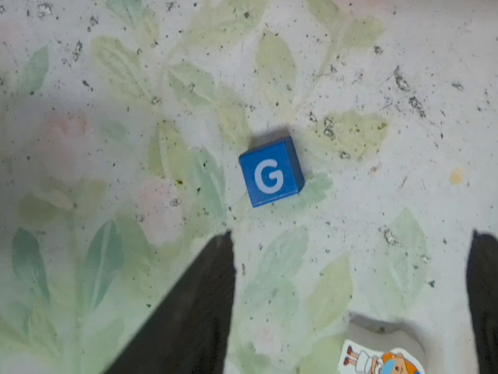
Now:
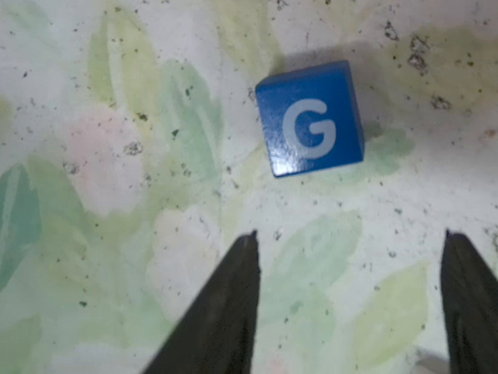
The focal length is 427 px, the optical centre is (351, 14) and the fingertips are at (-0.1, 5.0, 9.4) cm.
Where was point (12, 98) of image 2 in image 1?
[106, 179]
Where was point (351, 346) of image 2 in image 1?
[309, 315]
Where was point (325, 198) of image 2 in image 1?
[285, 220]
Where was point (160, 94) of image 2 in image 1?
[189, 168]
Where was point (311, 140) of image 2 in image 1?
[270, 182]
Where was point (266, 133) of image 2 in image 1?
[246, 182]
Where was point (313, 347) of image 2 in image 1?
[287, 318]
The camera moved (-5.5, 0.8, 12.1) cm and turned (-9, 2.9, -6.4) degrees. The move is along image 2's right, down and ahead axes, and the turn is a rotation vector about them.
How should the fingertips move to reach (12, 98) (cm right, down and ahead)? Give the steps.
Same point in image 1: (106, 179)
Lens distortion: small
With the camera's turn undone = (106, 179) rotated by (9, -2.9, 6.4) degrees = (74, 81)
Shift in x = 74 - 12 = 62 px
Pixels from centre = 74 - 351 = -277 px
Depth = (focal length * move right - pixels from centre * move ahead) / shift = (427 * (-5.5) - (-277) * 12.1) / 62 = (-2348.5 - (-3351.7)) / 62 = 1003.2 / 62 = 16.2 cm
Right of the camera: about -12.9 cm
Down from the camera: about 2.9 cm
Offset = (right, down, depth) - fingertips = (-12.9, 2.9, 16.2) - (-0.1, 5.0, 9.4) = (-12.8, -2.1, 6.8) cm
Is that point where the fingertips would close? no
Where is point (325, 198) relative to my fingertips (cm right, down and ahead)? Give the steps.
Same point in image 1: (285, 220)
Lens distortion: small
With the camera's turn undone = (285, 220) rotated by (9, -2.9, 6.4) degrees = (249, 135)
Shift in x = 249 - 325 = -76 px
Pixels from centre = 249 - 351 = -102 px
Depth = (focal length * move right - pixels from centre * move ahead) / shift = (427 * (-5.5) - (-102) * 12.1) / (-76) = (-2348.5 - (-1234.2)) / (-76) = -1114.3 / (-76) = 14.7 cm
Right of the camera: about -0.9 cm
Down from the camera: about 5.9 cm
Offset = (right, down, depth) - fingertips = (-0.9, 5.9, 14.7) - (-0.1, 5.0, 9.4) = (-0.8, 0.9, 5.3) cm
Is that point where the fingertips would close? no
